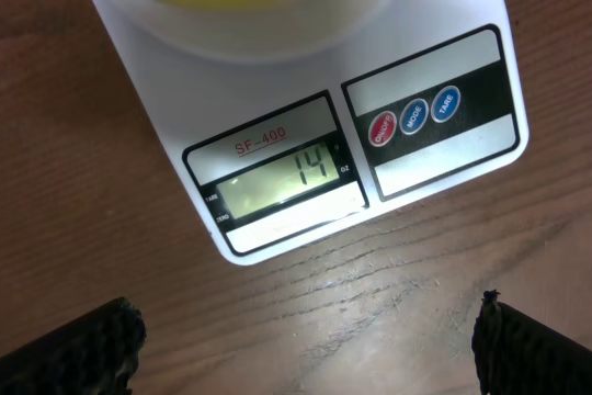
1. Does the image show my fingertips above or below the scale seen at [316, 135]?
below
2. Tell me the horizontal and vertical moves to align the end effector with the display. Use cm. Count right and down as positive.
(-0.2, -1.4)
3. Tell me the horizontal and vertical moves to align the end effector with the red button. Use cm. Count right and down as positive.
(+3.1, -3.2)
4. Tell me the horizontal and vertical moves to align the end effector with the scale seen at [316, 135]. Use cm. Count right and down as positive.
(+0.3, -2.9)
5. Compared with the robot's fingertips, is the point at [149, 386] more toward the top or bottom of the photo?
bottom
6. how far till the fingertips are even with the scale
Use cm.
7.8
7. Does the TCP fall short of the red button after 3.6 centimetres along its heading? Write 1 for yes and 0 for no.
1
